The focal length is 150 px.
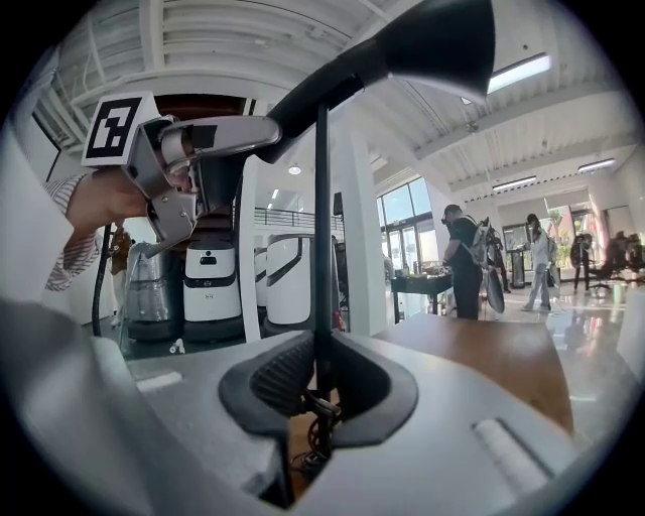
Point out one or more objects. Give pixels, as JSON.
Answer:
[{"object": "upright pole", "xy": [323, 232]}]

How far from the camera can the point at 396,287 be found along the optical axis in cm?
151.1

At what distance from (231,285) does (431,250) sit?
276.32 inches

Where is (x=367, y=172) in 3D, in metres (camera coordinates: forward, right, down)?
(1.249, 0.395, -0.763)

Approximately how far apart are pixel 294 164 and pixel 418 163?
5551 millimetres

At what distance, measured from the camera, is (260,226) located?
6125 millimetres

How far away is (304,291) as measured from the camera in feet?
4.473

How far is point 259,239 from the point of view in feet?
19.812

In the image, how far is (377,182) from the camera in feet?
22.400

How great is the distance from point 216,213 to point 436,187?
4432 mm

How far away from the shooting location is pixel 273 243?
142.9 cm

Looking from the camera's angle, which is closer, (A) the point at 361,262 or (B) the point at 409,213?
(A) the point at 361,262

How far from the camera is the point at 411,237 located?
652.1 centimetres

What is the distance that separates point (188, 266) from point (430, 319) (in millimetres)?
1996

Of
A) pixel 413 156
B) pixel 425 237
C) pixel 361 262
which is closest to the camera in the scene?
pixel 361 262

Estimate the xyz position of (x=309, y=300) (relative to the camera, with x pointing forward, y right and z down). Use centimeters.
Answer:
(136.6, -12.7, 40.4)

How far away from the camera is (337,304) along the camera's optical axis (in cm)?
147.7

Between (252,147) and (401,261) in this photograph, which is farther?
(401,261)
